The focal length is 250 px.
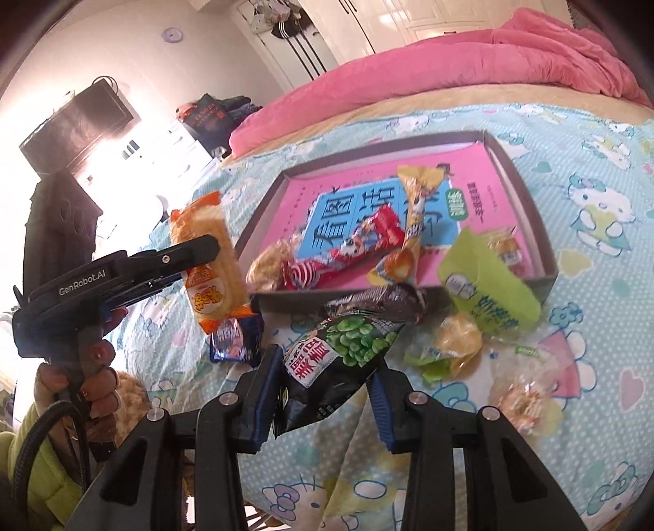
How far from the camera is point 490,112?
0.894 ft

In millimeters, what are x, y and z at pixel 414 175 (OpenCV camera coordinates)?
(73, -89, 180)

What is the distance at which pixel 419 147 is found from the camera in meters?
0.268

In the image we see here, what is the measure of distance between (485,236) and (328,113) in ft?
1.809

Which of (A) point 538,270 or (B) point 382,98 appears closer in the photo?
(A) point 538,270

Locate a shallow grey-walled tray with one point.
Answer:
(544, 277)

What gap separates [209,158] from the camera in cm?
140.2

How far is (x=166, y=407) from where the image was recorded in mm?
240

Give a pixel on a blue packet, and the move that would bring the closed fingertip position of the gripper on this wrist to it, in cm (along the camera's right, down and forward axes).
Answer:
(234,338), offset (-8.0, 1.0, 7.9)

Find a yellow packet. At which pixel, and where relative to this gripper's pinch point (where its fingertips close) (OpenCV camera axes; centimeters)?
(413,228), offset (6.2, -7.7, 3.8)

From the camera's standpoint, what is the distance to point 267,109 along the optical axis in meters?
0.749

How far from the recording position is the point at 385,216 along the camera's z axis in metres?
0.205

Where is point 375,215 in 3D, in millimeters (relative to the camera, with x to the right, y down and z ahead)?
(44, -61, 208)

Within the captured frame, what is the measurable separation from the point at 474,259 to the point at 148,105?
2.193m

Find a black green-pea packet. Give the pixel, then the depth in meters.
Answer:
[339,359], 0.091 meters

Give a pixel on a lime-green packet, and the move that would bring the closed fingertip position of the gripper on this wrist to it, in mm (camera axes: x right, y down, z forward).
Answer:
[486,293], offset (88, -32, -11)

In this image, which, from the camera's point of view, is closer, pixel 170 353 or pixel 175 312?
pixel 170 353

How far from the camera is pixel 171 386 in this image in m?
0.253

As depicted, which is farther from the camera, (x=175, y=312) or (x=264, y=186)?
(x=264, y=186)

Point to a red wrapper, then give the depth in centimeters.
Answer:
(359, 246), 20.2 centimeters

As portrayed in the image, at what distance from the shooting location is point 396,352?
0.546 feet

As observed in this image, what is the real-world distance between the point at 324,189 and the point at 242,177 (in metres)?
0.300

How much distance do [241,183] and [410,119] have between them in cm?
36.4
